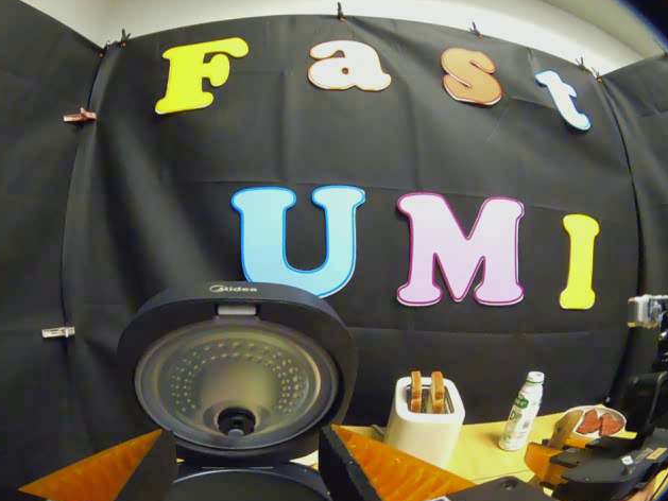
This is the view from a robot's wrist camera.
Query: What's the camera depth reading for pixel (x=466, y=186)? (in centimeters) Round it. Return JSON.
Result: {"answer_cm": 87}
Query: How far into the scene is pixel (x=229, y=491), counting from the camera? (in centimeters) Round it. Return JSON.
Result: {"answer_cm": 29}
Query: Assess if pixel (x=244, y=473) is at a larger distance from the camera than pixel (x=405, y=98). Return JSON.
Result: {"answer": false}
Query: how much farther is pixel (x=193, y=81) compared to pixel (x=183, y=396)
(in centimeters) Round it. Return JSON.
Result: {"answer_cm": 57}
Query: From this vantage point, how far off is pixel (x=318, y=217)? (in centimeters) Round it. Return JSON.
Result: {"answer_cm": 87}
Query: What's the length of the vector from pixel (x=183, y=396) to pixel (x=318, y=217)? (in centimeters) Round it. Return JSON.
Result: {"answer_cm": 64}
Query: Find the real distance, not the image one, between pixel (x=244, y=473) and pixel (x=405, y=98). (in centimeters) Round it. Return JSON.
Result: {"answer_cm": 104}
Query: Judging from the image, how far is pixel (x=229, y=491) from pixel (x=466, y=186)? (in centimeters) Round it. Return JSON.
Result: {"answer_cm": 91}
